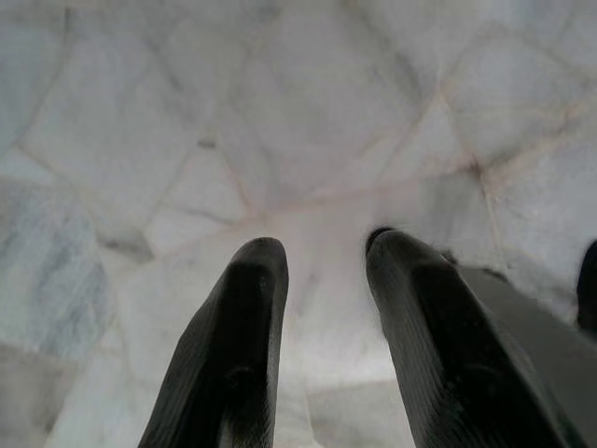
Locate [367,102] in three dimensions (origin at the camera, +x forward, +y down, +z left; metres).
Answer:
(0.643, -0.207, -0.111)

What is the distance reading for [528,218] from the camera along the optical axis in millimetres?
613

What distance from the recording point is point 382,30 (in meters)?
0.642

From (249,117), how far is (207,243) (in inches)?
9.29

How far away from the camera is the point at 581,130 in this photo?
604mm

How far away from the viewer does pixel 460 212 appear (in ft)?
2.050

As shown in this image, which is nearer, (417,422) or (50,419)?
(417,422)

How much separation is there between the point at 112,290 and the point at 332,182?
45.6 cm

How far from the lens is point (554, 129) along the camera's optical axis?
60.9cm

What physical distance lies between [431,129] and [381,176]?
114 millimetres

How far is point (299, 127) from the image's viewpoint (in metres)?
0.656

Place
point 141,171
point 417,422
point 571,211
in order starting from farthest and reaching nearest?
point 141,171
point 571,211
point 417,422

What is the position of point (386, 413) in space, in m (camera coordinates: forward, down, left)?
(0.640, 0.320, -0.142)

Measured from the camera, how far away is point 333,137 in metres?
0.649

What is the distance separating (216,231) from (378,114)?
0.346m

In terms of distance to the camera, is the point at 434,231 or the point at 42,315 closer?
the point at 434,231

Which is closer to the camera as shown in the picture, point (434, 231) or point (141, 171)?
point (434, 231)

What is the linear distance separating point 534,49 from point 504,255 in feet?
1.109

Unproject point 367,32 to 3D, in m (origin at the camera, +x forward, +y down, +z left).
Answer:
(0.645, -0.328, -0.110)

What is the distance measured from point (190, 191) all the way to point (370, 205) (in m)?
0.321

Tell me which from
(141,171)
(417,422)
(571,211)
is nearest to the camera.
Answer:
(417,422)

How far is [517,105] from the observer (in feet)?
2.021

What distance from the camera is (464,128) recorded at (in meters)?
0.625
